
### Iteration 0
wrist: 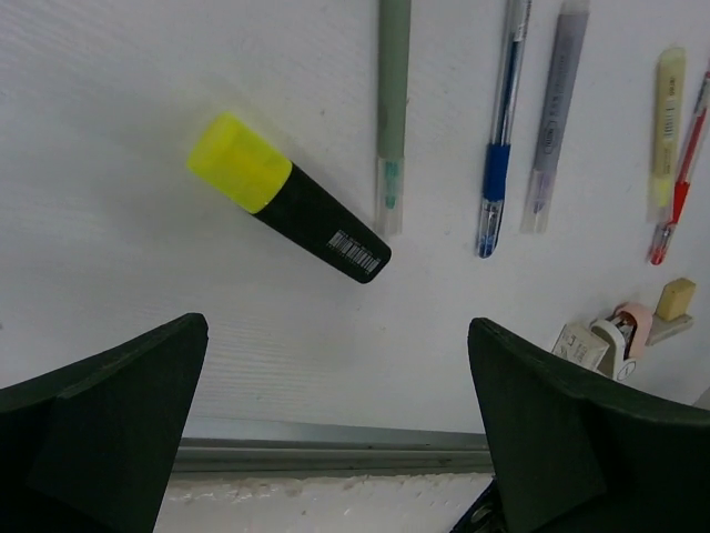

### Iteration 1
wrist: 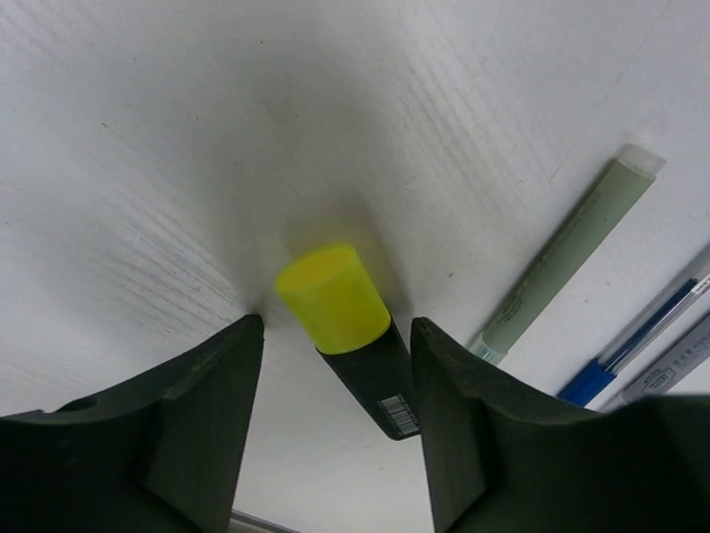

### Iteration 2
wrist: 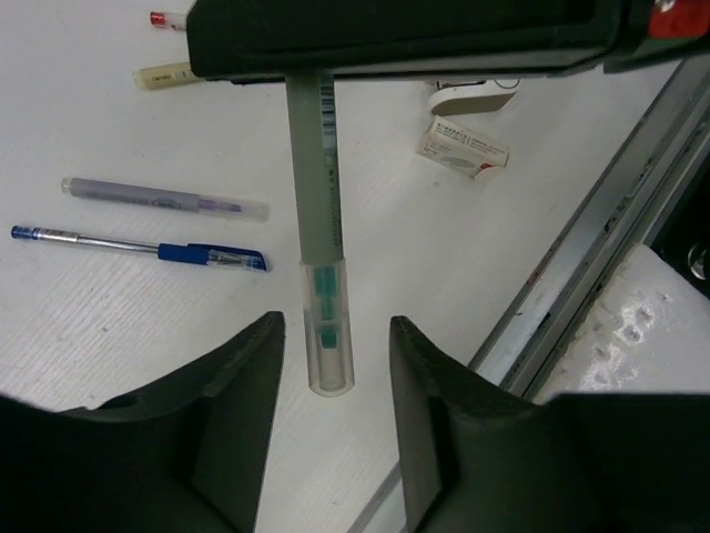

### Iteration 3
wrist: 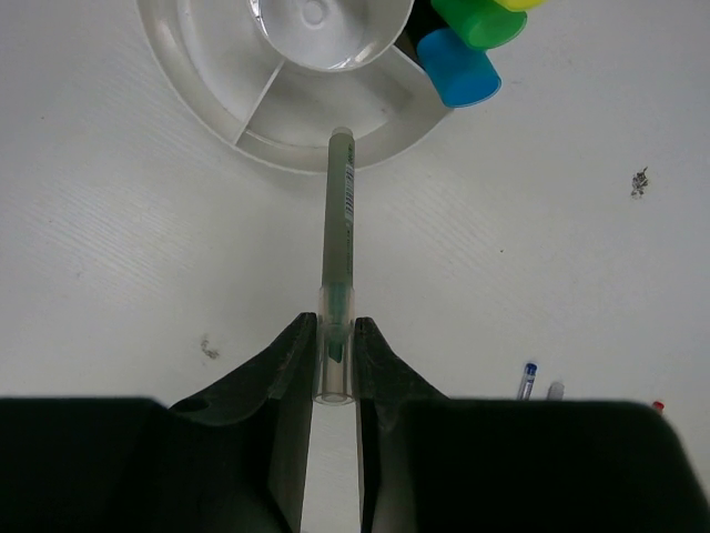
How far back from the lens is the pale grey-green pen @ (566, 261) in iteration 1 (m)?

0.137 m

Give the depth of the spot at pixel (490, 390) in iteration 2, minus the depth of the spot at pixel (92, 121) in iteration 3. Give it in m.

-0.175 m

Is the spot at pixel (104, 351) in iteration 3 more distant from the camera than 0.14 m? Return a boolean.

True

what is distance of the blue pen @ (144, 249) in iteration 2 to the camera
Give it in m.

0.263 m

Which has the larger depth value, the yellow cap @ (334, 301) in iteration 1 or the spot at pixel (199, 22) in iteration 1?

The yellow cap @ (334, 301) in iteration 1

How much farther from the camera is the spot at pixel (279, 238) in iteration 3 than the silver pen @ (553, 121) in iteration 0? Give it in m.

0.086 m

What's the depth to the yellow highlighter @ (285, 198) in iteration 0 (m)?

0.172 m

